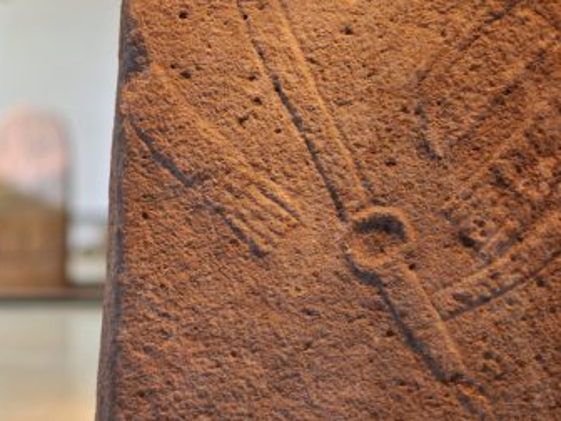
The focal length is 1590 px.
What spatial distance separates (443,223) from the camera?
3033mm

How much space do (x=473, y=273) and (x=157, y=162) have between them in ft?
2.08

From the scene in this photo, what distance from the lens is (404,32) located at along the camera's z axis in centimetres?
303

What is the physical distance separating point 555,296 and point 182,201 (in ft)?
2.39

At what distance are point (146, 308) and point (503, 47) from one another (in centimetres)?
84

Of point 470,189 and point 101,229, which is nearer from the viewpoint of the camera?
point 470,189

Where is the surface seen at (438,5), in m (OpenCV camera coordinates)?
(0.30, -0.39, 3.04)

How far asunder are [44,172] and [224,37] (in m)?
8.44

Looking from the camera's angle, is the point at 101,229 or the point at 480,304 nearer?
the point at 480,304

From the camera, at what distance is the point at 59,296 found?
1119cm

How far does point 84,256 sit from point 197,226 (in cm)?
1100

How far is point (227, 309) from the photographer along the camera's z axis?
2994mm

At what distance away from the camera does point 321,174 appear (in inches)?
118

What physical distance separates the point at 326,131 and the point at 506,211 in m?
0.38

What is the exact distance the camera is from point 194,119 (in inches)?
118

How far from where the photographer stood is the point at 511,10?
306 centimetres

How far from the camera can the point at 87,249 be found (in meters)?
14.1

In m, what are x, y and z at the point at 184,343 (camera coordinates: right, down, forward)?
(-0.18, 0.25, 2.99)

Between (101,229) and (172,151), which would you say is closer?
(172,151)

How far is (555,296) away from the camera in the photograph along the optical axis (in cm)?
304

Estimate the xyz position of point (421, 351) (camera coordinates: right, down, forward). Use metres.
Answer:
(0.27, 0.27, 3.02)
